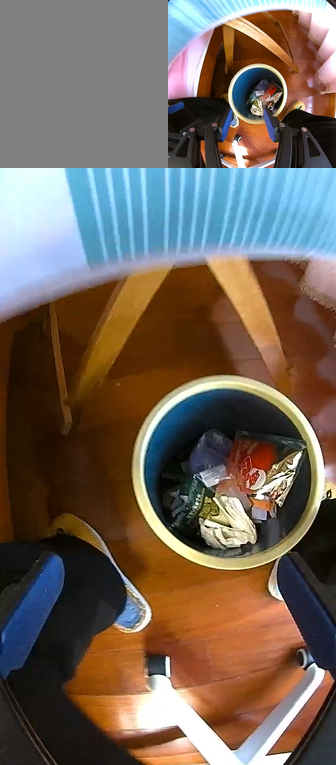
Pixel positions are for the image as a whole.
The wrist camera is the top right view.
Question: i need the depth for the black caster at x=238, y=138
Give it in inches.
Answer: The depth is 18.7 inches.

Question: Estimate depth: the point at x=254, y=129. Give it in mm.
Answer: Looks like 499 millimeters.

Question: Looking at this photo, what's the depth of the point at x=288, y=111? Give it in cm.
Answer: It's roughly 44.4 centimeters from the lens.

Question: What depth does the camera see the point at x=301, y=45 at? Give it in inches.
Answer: Roughly 21.1 inches from the viewpoint.

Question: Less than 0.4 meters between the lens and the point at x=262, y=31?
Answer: yes

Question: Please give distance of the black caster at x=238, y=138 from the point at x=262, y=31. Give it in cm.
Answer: They're about 63.6 centimeters apart.

